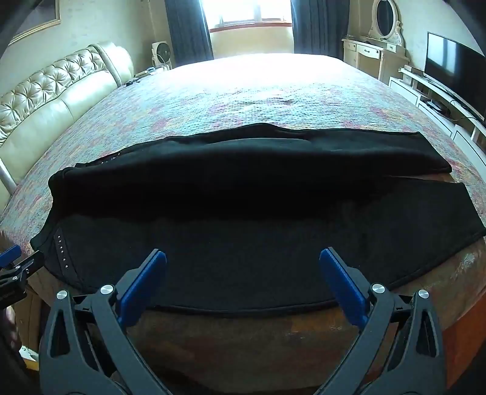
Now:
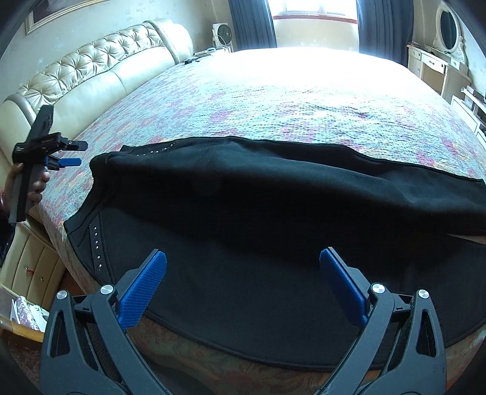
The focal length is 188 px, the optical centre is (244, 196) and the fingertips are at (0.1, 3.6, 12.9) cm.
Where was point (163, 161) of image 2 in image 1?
[113, 164]
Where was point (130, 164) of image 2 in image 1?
[84, 172]
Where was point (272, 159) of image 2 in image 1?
[203, 146]
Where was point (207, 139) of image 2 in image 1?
[148, 143]
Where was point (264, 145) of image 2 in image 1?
[197, 137]
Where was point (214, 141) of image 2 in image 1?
[154, 143]
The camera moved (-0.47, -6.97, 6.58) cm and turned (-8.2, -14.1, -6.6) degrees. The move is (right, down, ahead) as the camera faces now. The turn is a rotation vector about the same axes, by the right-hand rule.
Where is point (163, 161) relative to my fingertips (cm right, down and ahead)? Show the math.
In image 1: (113, 164)
Lens distortion: too large to triangulate
Depth by eye ≈ 26.5 cm
Right of the camera ≈ -12.3 cm
Down from the camera ≈ -5.3 cm
From the fingertips = (right, down, depth) − fingertips = (-12.3, -5.3, 26.5) − (0.1, 3.6, 12.9) = (-12.4, -8.9, 13.6) cm
Between the fingers? no
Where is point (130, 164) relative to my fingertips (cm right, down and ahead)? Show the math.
In image 1: (84, 172)
Lens distortion: too large to triangulate
Depth by eye ≈ 27.8 cm
Right of the camera ≈ -19.7 cm
Down from the camera ≈ -5.6 cm
From the fingertips = (right, down, depth) − fingertips = (-19.7, -5.6, 27.8) − (0.1, 3.6, 12.9) = (-19.8, -9.2, 14.9) cm
Between the fingers? no
